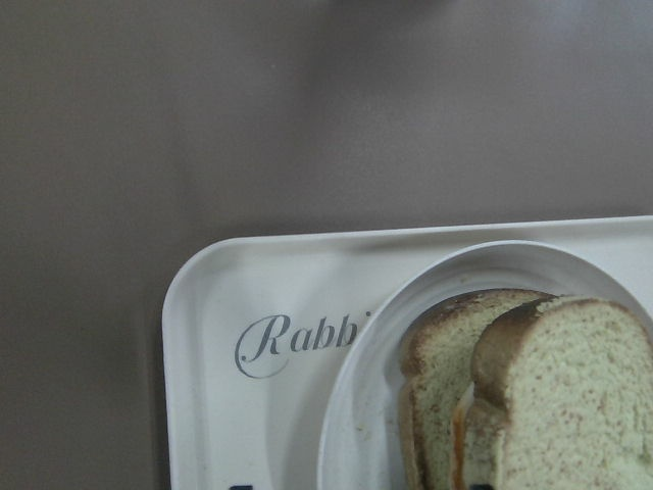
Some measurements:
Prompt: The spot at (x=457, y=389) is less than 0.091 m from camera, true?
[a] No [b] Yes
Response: [a]

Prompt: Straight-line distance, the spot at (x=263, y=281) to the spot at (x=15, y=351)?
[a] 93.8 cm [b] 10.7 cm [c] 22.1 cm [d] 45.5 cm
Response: [b]

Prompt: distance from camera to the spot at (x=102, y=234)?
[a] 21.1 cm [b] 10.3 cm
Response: [a]

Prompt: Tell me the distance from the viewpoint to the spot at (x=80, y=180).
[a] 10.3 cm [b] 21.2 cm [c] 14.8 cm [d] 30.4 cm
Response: [b]

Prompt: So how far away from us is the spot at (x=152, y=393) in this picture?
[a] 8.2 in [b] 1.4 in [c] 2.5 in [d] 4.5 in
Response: [a]

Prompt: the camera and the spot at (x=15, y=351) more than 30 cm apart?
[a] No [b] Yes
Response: [a]

